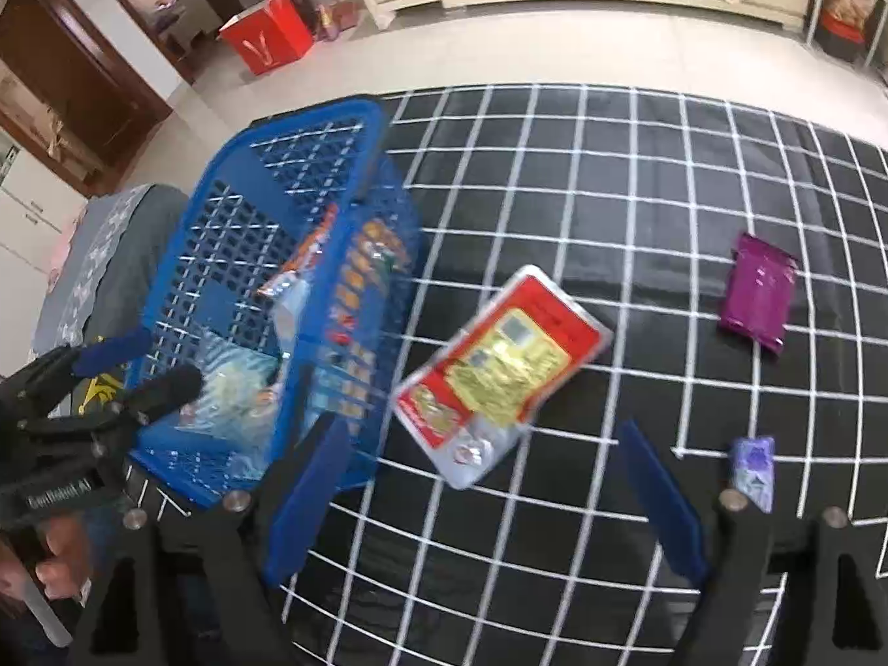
Query: Reading the picture as a north-up map, is the purple bar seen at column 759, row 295 further north than the red packet seen at column 473, row 401?
Result: yes
Query: If this photo were mirrored left-to-right, would the purple bar then appear to the right of the red packet seen at column 473, row 401?
Result: no
Query: If someone pokes the left side of the purple bar from the camera's perspective, does it slide farther or closer with respect to the red packet seen at column 473, row 401?
Result: farther
Query: Is a leftward sweep from the image centre the one that risks meeting the blue basket seen at column 269, row 186?
Result: yes
Query: Tearing strips off a print of this image starting at its top, which of the red packet seen at column 473, row 401 or the purple bar is torn away first?
Result: the purple bar
